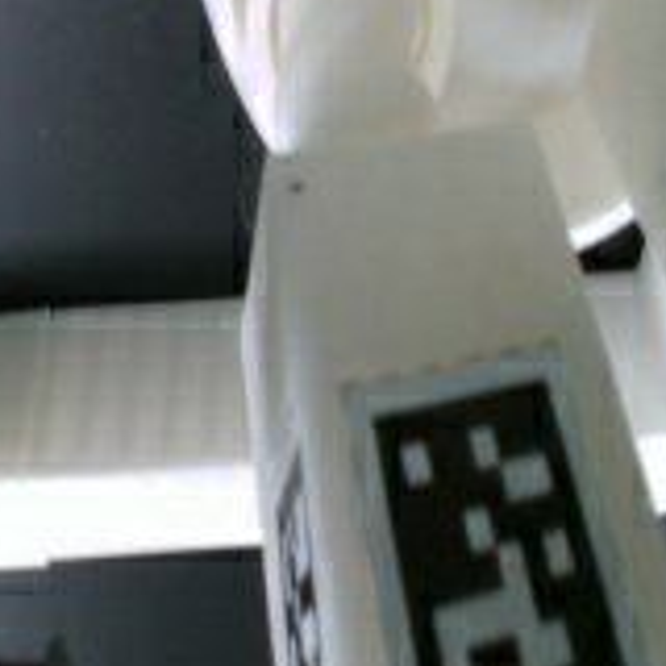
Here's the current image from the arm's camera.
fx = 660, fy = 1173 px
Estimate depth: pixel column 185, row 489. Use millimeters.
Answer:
152 millimeters
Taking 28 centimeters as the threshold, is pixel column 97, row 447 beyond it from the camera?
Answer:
no
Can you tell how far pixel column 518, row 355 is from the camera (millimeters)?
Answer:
70 millimeters
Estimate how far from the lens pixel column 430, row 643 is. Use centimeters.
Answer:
6 centimeters
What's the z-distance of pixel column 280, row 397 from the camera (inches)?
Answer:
3 inches
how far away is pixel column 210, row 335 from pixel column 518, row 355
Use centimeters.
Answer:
11 centimeters
